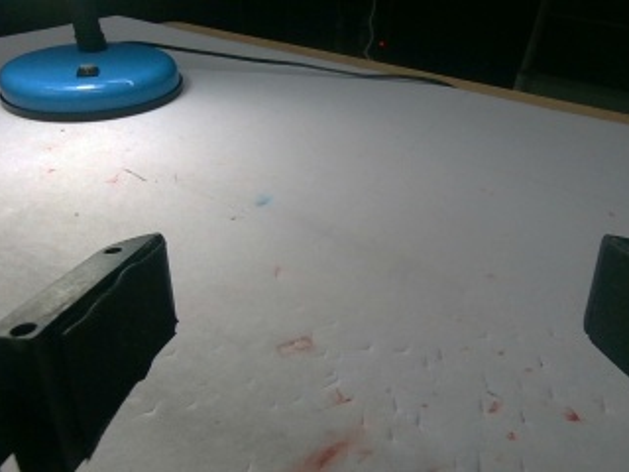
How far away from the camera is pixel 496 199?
25.3cm

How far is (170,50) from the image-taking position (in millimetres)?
485

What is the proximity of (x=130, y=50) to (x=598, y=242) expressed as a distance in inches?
16.05

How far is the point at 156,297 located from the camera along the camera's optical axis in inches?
3.39

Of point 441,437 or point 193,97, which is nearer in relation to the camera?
point 441,437

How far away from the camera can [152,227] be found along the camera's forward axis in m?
0.23

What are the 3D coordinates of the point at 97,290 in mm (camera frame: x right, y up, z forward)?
(-35, -9, 71)

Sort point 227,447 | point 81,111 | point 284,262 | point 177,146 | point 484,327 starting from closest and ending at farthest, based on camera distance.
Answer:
point 227,447
point 484,327
point 284,262
point 177,146
point 81,111

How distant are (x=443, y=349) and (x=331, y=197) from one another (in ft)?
0.38

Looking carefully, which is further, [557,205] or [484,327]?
[557,205]

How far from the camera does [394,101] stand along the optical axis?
37.8 centimetres

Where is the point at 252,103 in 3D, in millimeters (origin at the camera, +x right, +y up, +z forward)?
(-52, 113, 368)

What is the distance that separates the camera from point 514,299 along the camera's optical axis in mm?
186

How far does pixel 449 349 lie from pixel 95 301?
133mm

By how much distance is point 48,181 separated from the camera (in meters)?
0.26

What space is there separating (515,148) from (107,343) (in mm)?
312

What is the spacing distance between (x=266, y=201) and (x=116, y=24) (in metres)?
0.46

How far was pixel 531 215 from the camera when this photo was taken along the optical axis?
23.9cm

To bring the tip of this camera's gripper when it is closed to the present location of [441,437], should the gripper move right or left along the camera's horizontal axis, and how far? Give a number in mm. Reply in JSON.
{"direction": "right", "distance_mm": 25}

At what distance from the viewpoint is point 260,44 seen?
52.8cm

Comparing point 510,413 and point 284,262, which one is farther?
point 284,262

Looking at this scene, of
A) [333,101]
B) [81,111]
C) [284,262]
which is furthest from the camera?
[333,101]

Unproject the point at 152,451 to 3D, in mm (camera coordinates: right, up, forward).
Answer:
(-50, -66, 134)

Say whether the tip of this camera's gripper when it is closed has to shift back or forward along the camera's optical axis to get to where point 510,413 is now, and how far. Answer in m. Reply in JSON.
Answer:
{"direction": "forward", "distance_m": 0.031}

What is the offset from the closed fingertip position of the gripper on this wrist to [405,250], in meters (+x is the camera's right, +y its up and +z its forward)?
(0.030, 0.001, 0.101)

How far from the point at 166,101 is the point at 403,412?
12.68 inches

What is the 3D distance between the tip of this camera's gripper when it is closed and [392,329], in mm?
69
